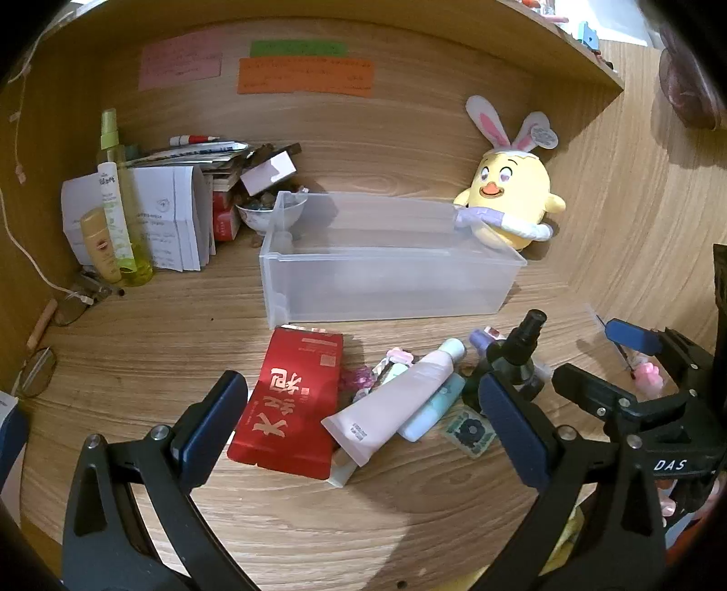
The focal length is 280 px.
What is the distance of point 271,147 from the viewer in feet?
1.12

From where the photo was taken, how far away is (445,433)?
17.3cm

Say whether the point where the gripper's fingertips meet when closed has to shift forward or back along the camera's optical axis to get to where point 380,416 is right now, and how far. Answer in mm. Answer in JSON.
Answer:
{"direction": "forward", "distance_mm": 23}

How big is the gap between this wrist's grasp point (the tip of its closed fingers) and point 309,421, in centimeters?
5.2

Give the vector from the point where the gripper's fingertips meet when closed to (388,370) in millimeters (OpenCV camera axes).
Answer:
(21, 26, 83)

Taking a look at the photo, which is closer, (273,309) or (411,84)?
(273,309)

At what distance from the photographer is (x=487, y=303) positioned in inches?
11.33

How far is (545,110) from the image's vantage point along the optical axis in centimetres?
35.2

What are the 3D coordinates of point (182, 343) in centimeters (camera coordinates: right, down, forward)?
(-16.6, 4.6, 21.6)

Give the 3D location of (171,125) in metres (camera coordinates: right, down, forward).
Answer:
(-0.303, -0.266, 0.301)

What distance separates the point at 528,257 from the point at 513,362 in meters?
0.36

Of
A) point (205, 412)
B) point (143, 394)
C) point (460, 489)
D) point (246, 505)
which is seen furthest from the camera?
point (143, 394)

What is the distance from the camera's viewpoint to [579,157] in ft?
1.03

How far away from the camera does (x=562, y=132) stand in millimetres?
333

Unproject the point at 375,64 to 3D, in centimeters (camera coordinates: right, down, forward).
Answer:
(2.0, -35.7, 32.7)

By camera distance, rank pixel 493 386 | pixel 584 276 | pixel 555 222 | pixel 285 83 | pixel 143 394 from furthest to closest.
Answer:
pixel 555 222, pixel 584 276, pixel 285 83, pixel 143 394, pixel 493 386

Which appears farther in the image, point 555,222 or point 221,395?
point 555,222

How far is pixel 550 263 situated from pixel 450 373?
368 millimetres

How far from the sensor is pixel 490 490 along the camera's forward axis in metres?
0.14

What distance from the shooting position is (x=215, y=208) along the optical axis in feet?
1.04

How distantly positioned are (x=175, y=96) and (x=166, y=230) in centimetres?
23.9

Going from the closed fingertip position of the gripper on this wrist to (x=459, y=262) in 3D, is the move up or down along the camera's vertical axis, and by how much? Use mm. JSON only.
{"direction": "up", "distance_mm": 62}

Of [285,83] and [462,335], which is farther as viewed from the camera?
[285,83]

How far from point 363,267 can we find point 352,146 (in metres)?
0.28

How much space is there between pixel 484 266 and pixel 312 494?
0.24 m

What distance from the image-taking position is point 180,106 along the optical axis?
289 millimetres
